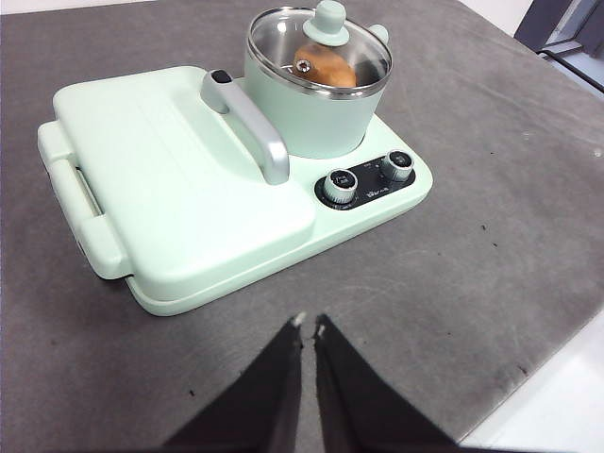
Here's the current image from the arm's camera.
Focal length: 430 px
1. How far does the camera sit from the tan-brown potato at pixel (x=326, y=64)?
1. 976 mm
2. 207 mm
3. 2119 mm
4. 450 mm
4
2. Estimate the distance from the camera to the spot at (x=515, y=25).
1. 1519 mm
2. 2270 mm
1
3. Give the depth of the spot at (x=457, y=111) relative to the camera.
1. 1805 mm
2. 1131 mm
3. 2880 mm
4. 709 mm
4
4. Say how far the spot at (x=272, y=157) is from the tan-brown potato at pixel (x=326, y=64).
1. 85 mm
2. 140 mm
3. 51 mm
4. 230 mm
2
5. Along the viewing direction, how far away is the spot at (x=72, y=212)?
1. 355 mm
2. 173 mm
1
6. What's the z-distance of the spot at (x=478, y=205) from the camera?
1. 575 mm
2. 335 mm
1
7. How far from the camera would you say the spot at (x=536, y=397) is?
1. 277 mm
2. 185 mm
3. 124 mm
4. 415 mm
4
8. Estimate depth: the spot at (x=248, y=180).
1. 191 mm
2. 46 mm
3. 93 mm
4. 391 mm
4
